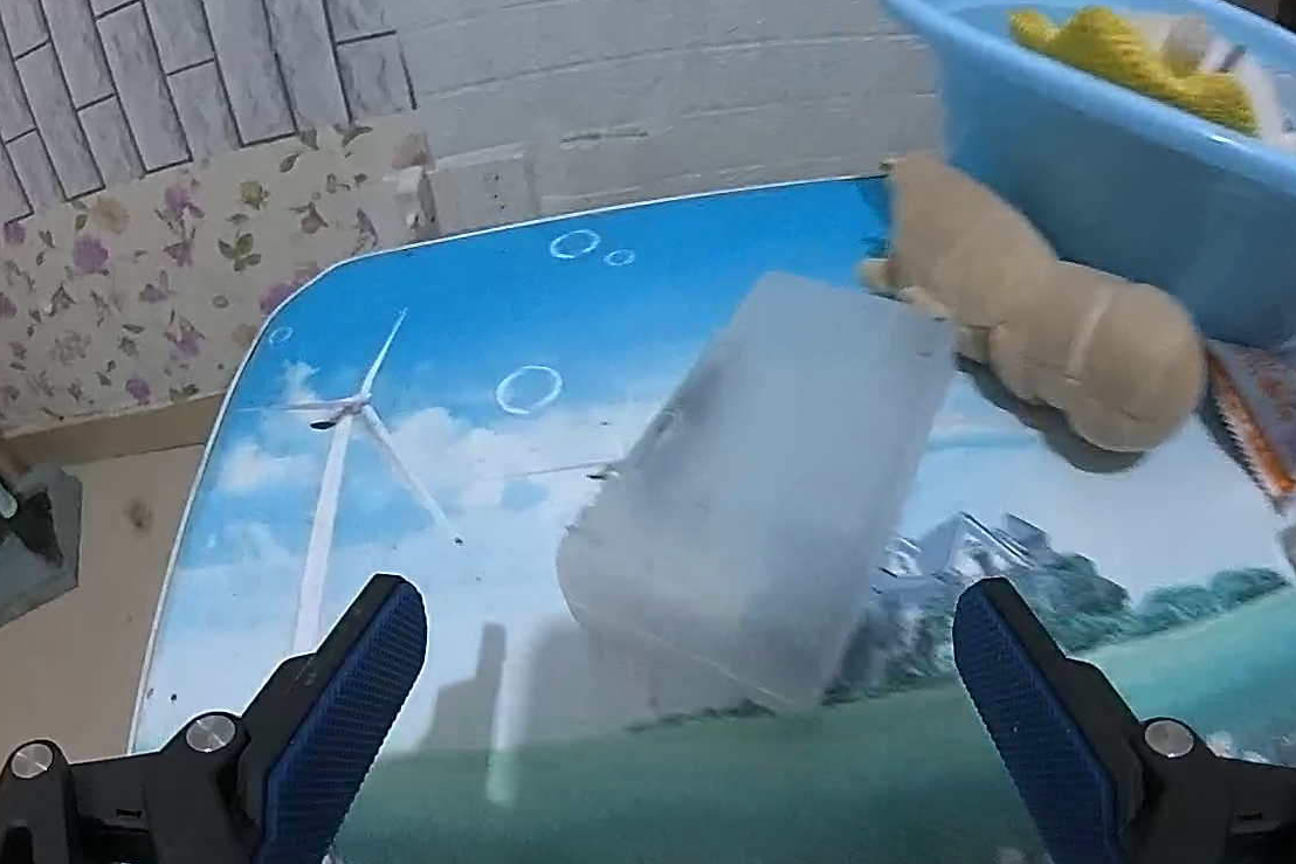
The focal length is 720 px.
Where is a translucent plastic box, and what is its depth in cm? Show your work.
Position in the image: (753, 504)
Opposite edges: (648, 426), (893, 529)
Apparent size = sqrt((893 - 648)^2 + (529 - 426)^2) = 266 px
Real size ≈ 5.9 cm
Distance from the camera = focal length * real size / apparent size = 720 * 5.9 / 266 = 16.0 cm
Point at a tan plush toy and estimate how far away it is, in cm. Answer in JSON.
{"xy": [1046, 317], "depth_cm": 16.8}
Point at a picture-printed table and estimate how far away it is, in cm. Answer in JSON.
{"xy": [473, 446], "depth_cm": 20.6}
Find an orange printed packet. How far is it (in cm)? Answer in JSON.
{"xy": [1280, 410], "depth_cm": 15.7}
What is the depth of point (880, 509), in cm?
14.7
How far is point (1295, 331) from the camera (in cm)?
17.6
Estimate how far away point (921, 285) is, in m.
0.199
